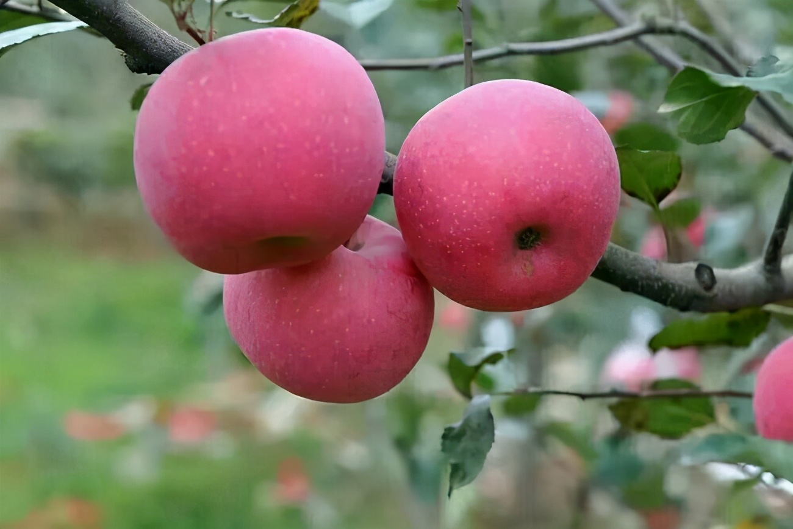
how far past the pink apple at (260, 149) is the green leaf at (713, 330), depth-wise
Answer in a sentence.
Answer:
The green leaf at (713, 330) is 16.4 cm farther back.
Quick one: pixel (727, 227) or the apple cluster at (316, 182), which is farther out from the camera? Tell me briefly.
Answer:
Pixel (727, 227).
Given pixel (426, 96) and pixel (433, 195), return the one closer to the camera. Answer in a sentence.
Answer:
Pixel (433, 195) is nearer.
how far away is pixel (686, 105) from the camera in this shot
Answer in a sentence.
Answer:
Pixel (686, 105) sits about 38.8 cm away.
Work out how far the green leaf at (713, 330) is from the pink apple at (260, 149). Tell me briefly.
Answer:
Estimated: 25.9 cm.
